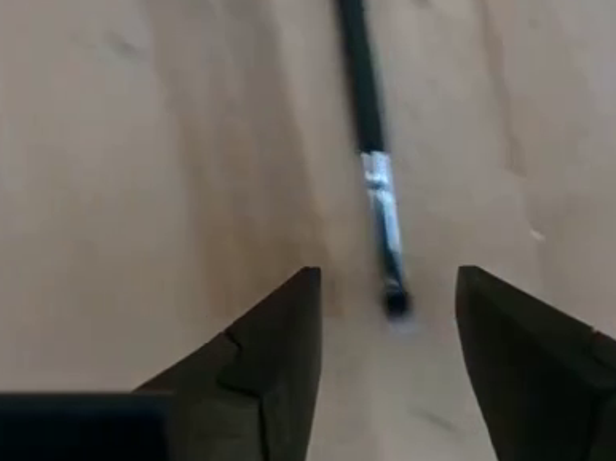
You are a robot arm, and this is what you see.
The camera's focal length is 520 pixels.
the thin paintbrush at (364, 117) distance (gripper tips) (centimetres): 3.6
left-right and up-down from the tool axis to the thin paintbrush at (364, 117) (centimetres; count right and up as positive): -0.5, 3.3
